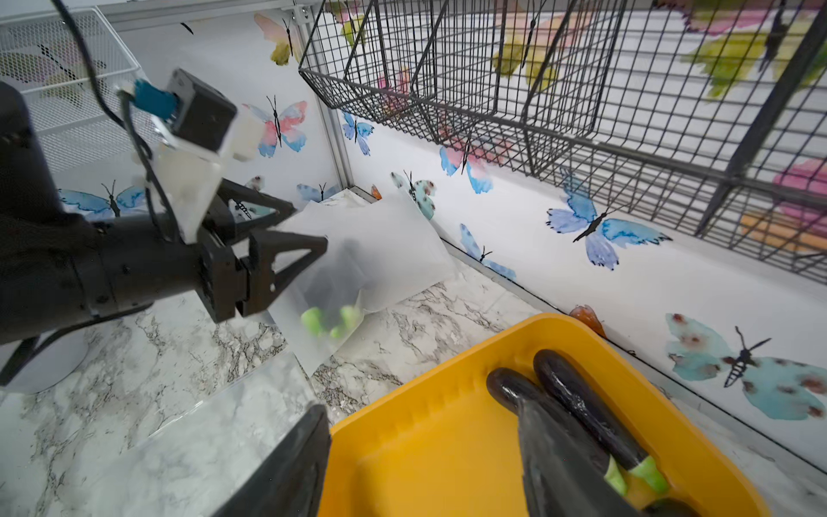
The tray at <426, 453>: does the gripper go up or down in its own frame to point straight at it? In the tool frame, the vertical direction toward the tray at <426, 453> is down.
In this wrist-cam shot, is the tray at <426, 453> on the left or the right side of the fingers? Hmm, right.
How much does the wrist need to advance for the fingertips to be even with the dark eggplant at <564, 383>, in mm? 182 millimeters from the fingertips.
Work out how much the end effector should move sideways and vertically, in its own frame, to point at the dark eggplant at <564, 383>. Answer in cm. You'd move 17.3 centimeters to the right and 18.8 centimeters down.
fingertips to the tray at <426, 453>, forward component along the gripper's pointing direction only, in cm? Around 14.5 centimeters to go.
